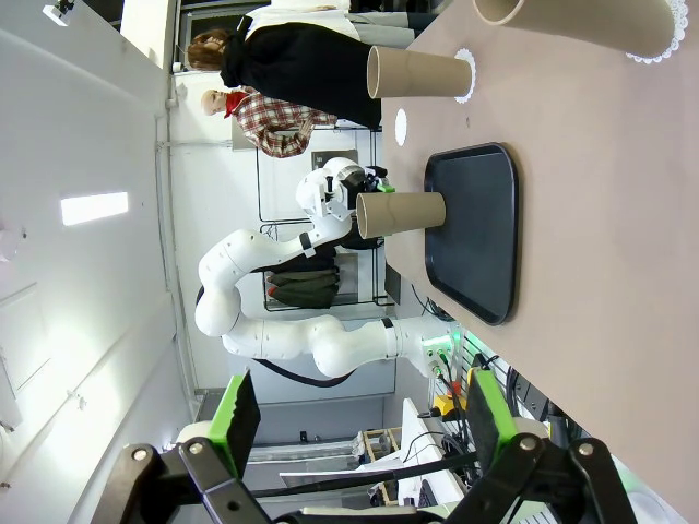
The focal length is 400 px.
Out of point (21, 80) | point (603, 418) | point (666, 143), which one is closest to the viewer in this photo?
point (666, 143)

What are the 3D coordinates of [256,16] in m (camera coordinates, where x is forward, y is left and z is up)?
(1.847, 0.455, 1.413)

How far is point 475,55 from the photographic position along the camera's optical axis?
1.779 ft

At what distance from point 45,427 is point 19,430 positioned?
0.262 m

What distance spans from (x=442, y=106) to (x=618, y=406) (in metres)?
0.613

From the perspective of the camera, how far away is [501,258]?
0.545 meters

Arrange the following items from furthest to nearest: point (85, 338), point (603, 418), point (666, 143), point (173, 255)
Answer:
1. point (173, 255)
2. point (85, 338)
3. point (603, 418)
4. point (666, 143)

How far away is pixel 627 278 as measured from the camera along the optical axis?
1.054 feet

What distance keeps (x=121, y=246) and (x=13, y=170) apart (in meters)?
1.434

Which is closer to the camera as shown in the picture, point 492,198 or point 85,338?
point 492,198

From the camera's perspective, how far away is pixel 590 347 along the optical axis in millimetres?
385

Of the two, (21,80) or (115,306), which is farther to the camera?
(115,306)

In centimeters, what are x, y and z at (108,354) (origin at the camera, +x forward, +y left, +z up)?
(267.8, 177.0, -61.9)

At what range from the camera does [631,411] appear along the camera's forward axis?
1.005 feet

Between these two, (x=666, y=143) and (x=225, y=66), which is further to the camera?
(x=225, y=66)

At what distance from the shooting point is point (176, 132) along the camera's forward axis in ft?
13.637

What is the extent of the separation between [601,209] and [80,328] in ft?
9.489

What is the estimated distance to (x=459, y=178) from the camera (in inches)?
25.72

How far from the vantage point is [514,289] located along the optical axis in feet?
1.722

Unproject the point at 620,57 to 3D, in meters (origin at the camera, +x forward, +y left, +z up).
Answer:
(0.271, -0.270, 0.207)

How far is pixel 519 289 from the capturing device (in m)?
0.516

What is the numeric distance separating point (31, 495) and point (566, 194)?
2.561m

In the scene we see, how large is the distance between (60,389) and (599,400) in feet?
8.806
